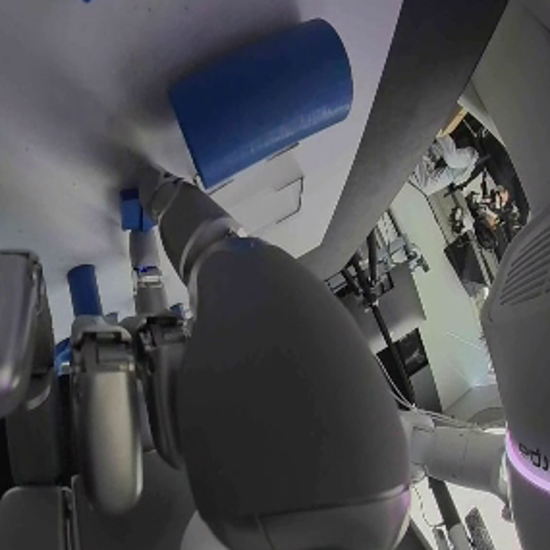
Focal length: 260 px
Can you see a thick blue cylinder? Answer yes or no.
Answer:
yes
How far off is the point at 83,307 from whoever took this picture, in cm?
Answer:
10.1 cm
I'd like the distance from the camera to the point at 336,136. I need it in cm.
Answer:
16.7 cm
